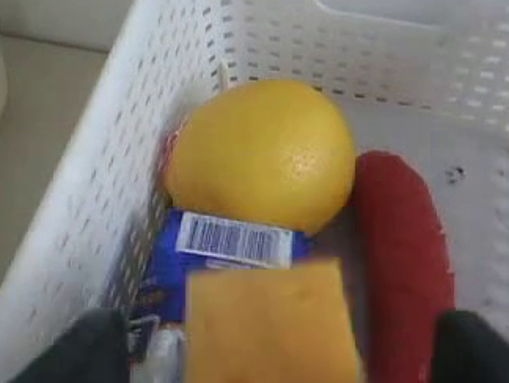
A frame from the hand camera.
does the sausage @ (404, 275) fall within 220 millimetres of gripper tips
Yes
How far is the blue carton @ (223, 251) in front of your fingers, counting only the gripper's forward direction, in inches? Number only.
4
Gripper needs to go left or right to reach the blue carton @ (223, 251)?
left
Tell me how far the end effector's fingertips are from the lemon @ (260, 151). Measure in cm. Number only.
12
